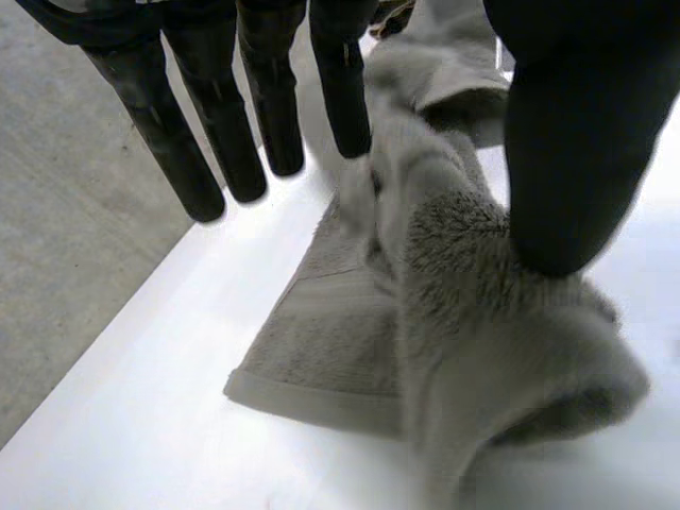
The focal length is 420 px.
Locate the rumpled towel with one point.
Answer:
(446,276)

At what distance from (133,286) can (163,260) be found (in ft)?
0.19

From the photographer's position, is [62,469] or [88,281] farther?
[88,281]

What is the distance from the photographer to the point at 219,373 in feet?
1.04

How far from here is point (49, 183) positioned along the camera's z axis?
22.59 inches

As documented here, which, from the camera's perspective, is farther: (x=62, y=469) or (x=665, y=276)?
(x=62, y=469)

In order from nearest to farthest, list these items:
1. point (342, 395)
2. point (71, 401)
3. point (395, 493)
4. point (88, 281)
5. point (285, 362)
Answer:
1. point (395, 493)
2. point (342, 395)
3. point (285, 362)
4. point (71, 401)
5. point (88, 281)

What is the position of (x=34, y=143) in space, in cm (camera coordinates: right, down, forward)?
(-41.7, -15.6, 56.2)

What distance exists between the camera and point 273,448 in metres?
0.23

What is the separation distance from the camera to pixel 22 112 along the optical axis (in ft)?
1.82

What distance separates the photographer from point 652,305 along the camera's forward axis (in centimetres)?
19.0

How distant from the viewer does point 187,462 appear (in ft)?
0.88

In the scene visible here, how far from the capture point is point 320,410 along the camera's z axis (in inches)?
8.91

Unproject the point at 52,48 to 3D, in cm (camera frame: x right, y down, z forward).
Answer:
(-40.0, -29.2, 57.3)

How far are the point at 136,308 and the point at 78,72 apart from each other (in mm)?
349

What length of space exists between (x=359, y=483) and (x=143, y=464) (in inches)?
7.68

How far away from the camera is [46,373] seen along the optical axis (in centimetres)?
57.4

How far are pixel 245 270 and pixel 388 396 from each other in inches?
9.70
